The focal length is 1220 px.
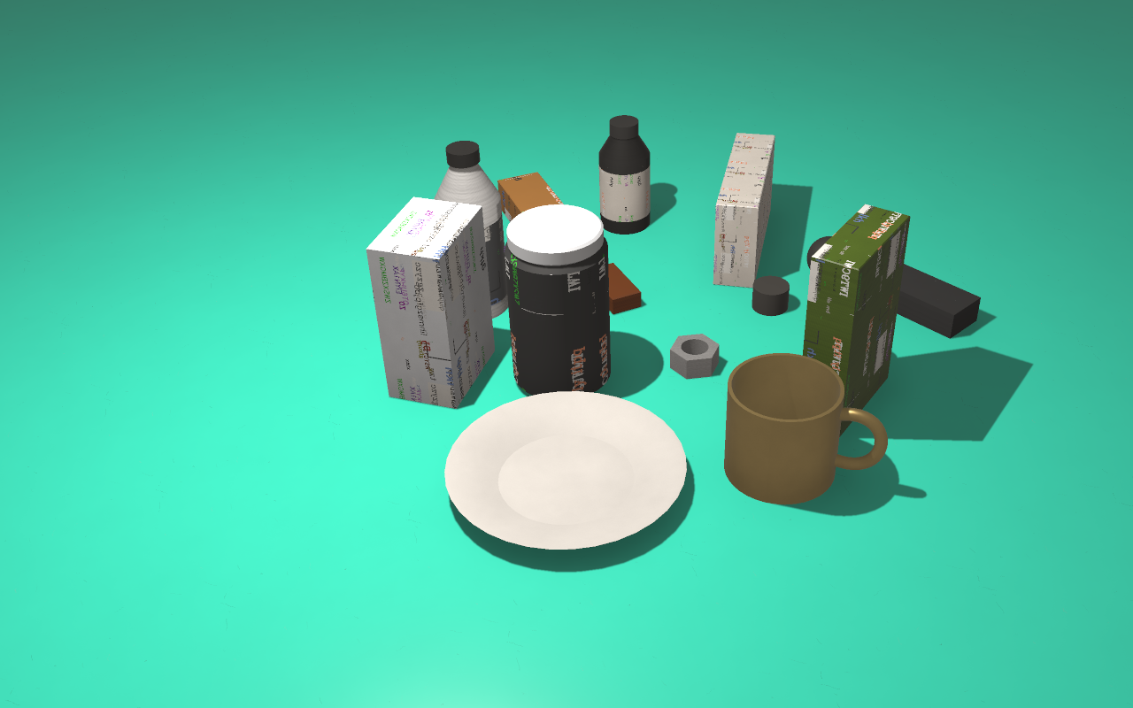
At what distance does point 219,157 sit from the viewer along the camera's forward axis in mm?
1480

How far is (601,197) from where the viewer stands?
4.207 ft

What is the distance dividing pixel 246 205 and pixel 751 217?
0.584m

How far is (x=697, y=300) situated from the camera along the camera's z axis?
117.8cm

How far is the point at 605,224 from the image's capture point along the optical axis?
1294 millimetres

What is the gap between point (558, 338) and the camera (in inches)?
39.75

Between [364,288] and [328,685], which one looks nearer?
[328,685]

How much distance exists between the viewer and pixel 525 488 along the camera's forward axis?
95.9 cm

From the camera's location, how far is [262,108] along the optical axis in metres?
1.597

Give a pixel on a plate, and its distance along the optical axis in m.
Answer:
[566, 470], 0.975 m

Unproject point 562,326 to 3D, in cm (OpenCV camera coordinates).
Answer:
(-0.3, -2.3, 100.3)

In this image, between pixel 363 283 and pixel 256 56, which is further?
pixel 256 56

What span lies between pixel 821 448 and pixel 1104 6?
119.6cm

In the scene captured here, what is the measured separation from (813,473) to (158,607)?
492mm

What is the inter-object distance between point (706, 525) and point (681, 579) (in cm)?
6.0

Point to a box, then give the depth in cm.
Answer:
(433, 300), 99.1 cm

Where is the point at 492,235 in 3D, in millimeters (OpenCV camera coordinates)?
(-68, -109, 1120)

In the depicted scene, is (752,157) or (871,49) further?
(871,49)

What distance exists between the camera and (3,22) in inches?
75.20
